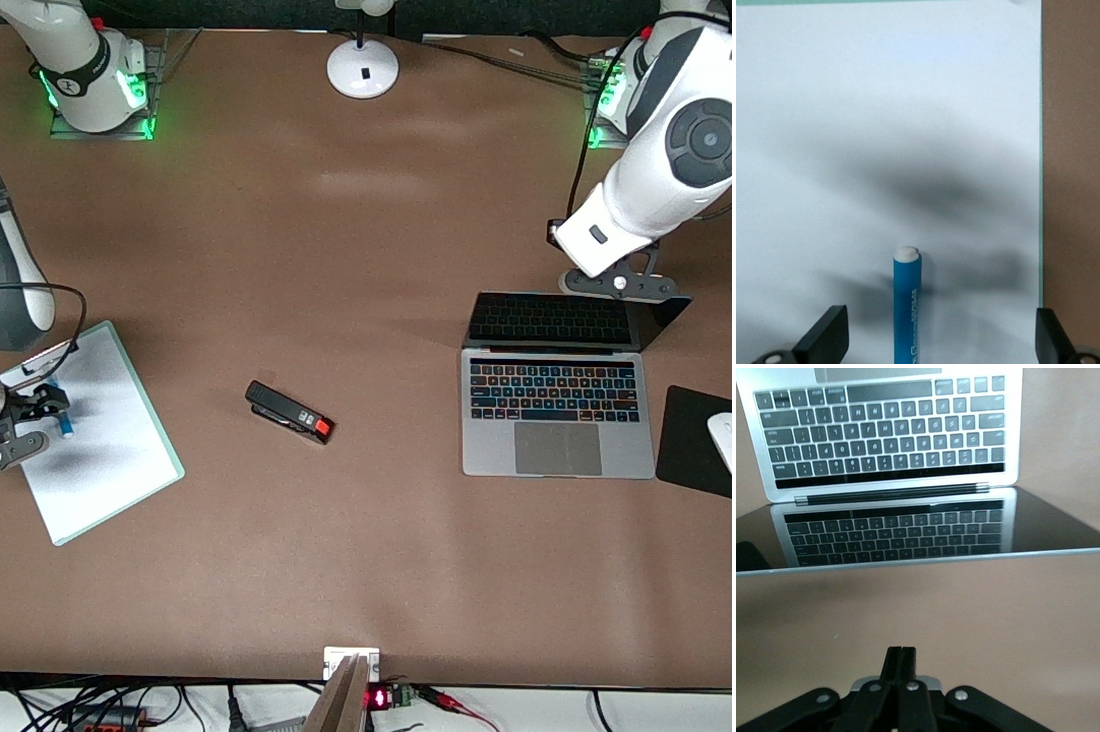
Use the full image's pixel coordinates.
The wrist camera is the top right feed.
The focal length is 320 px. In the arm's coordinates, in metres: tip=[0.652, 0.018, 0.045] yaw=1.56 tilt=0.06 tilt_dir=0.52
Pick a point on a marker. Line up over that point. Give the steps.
Marker: at (906, 318)
Going straight down, the gripper lands at: (946, 279)
Gap right in the image ≈ -0.026 m
Gap up in the image ≈ -0.020 m
Image right, in the arm's axes = (cos(yaw), sin(yaw)) = (cos(1.56), sin(1.56)) = (0.011, 1.000)
Image up, in the arm's axes = (-sin(yaw), cos(yaw)) = (-1.000, 0.011)
Move = gap right * image right + gap up * image up = -0.026 * (0.011, 1.000) + (-0.020) * (-1.000, 0.011) = (0.020, -0.026) m
Goal = tip + move = (0.652, 0.018) + (0.020, -0.026) = (0.672, -0.008) m
Length of the move = sqrt(0.020^2 + (-0.026)^2) = 0.033 m
Lined up before moving (within 0.02 m)? 0.033 >= 0.02, so no
